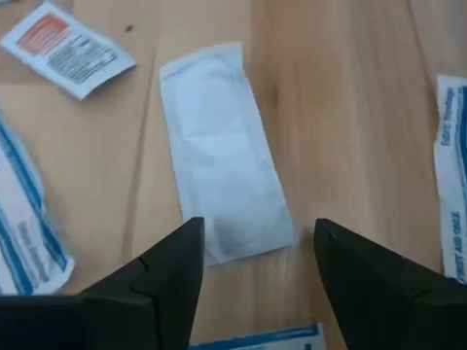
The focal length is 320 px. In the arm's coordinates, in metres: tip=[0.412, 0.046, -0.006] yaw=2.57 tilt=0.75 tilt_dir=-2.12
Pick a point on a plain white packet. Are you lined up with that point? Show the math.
Plain white packet: pixel (225, 146)
Where the gripper would land if it went straight down: (260, 232)
Error right in the picture ~ -0.012 m
Error up in the picture ~ 0.034 m
Picture right, in the arm's axes = (cos(yaw), sin(yaw)) = (cos(2.57), sin(2.57)) = (-0.841, 0.541)
Picture up, in the arm's axes = (-sin(yaw), cos(yaw)) = (-0.541, -0.841)
Move = error right * picture right + error up * picture up = -0.012 * (-0.841, 0.541) + 0.034 * (-0.541, -0.841) = (-0.008, -0.035) m
Goal = tip + move = (0.412, 0.046) + (-0.008, -0.035) = (0.404, 0.011) m
Length of the move = sqrt((-0.008)**2 + (-0.035)**2) = 0.036 m
Lined up (within 0.02 m)? 0.036 >= 0.02, so no
